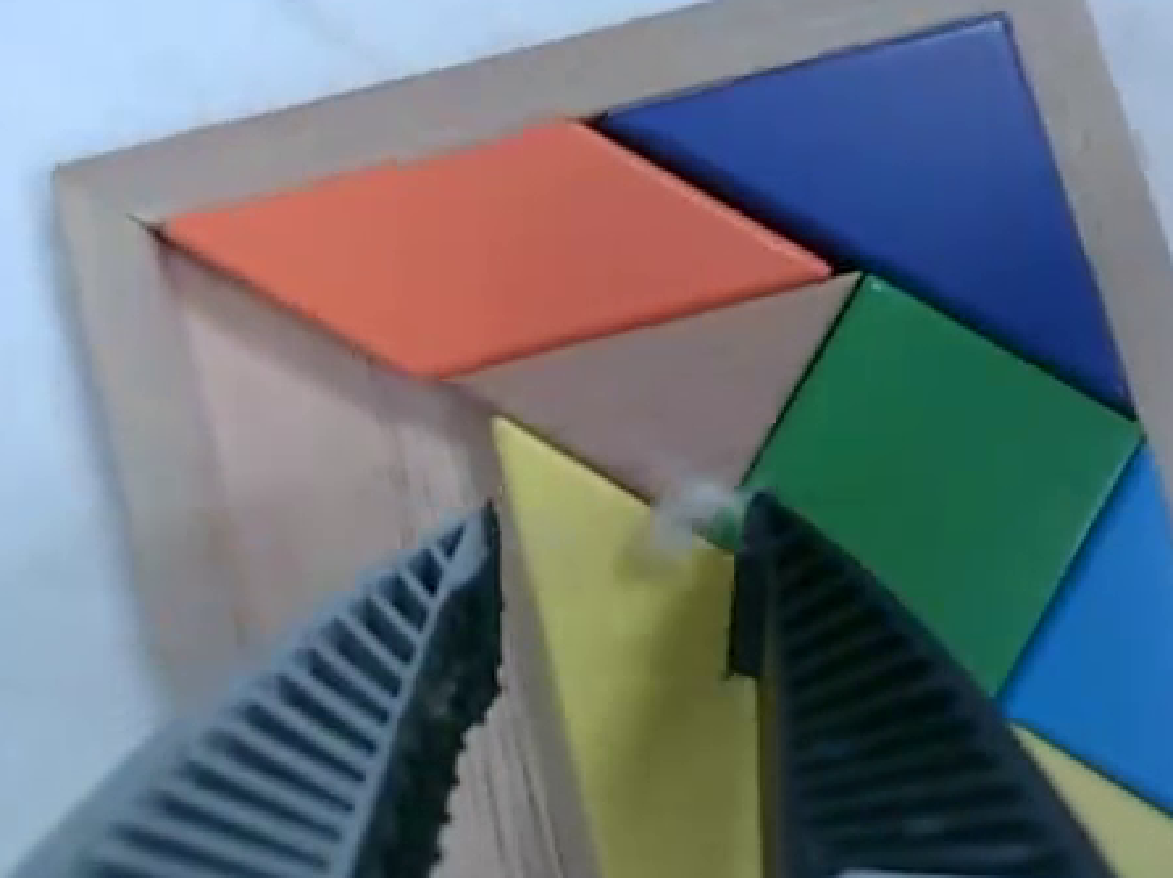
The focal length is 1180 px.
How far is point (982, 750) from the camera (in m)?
0.090
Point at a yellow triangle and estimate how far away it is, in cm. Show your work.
Location: (661, 734)
Endpoints: (561, 708), (722, 668)
Size in pixels = sqrt((722 - 561)^2 + (708 - 668)^2) = 166 px
True size ≈ 1.9 cm
Distance = focal length * true size / size in pixels = 1180 * 1.9 / 166 = 13.5 cm
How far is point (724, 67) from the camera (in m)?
0.140
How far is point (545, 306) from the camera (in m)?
0.136
